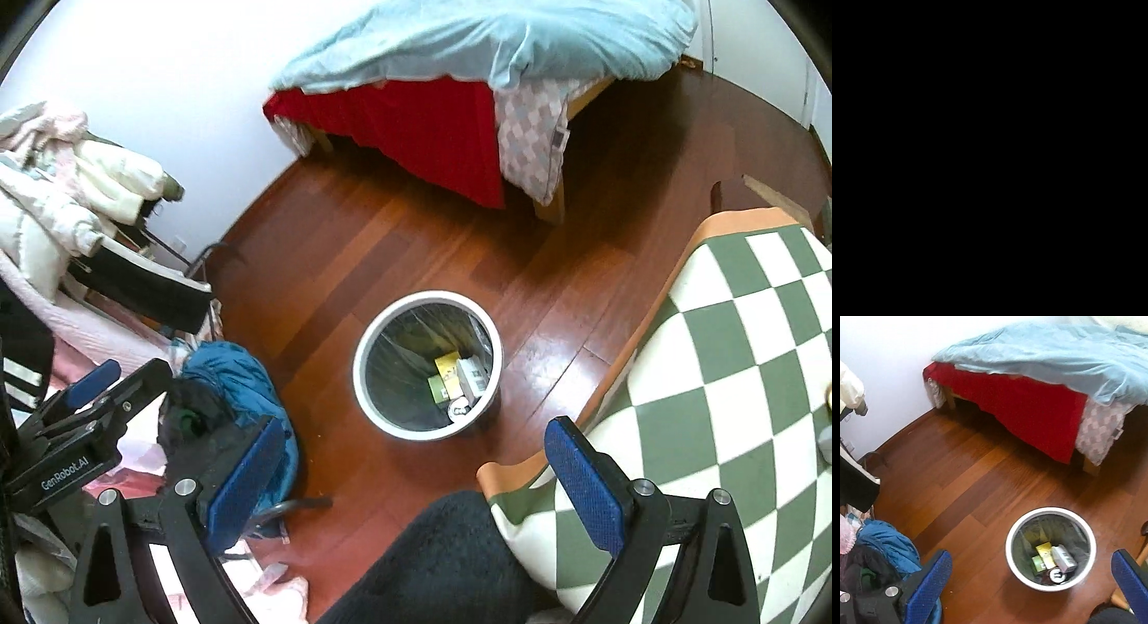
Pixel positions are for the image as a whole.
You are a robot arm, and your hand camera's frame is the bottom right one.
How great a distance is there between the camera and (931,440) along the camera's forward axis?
1.408 meters

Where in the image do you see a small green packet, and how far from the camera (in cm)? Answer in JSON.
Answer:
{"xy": [1037, 563], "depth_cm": 60.2}

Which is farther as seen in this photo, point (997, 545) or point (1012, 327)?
point (1012, 327)

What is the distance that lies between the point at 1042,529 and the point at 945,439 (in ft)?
3.348

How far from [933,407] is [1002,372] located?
39.41 inches

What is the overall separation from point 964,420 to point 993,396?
0.491 meters

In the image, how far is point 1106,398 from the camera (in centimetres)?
52.3

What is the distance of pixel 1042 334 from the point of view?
4.399ft

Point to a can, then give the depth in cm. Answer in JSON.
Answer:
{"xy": [1057, 576], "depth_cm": 53.1}

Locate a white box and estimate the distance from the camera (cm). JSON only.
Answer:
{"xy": [1062, 558], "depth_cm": 55.1}

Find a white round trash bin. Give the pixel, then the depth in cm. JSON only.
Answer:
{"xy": [1012, 558], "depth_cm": 46.5}

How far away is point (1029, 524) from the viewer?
21.77 inches

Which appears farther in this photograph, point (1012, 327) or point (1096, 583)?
point (1012, 327)

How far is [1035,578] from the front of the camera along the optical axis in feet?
1.887

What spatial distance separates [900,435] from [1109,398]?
5.199 ft

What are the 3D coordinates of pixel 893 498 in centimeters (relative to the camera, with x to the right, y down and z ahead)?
(-63.6, 15.3, 109.4)

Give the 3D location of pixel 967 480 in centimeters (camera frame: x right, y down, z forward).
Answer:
(-14.6, 5.2, 106.1)

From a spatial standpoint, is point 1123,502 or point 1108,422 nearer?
point 1108,422

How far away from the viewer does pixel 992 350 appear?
93.9 cm

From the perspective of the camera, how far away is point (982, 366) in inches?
39.67

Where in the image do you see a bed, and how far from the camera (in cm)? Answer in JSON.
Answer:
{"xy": [1061, 374], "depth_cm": 64.7}

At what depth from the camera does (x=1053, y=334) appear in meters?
1.341
